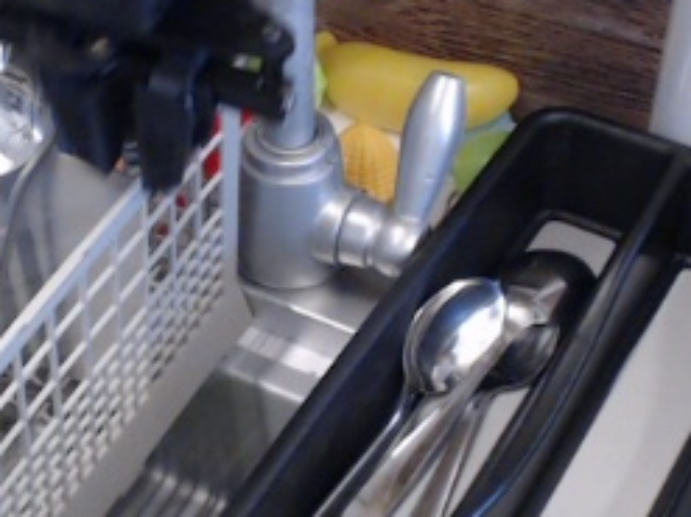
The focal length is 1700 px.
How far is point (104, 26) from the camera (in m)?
0.46
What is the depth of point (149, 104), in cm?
47.5
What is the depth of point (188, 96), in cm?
47.2
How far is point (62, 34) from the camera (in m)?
0.48
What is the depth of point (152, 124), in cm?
48.2
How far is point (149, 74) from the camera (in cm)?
47.4
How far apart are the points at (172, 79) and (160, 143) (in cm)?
2.6
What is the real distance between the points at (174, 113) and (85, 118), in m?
0.04
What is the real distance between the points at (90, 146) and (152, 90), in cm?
4.7
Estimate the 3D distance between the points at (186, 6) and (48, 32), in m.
0.04
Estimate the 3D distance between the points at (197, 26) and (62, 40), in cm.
4.3
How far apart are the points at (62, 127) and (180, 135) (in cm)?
4.2
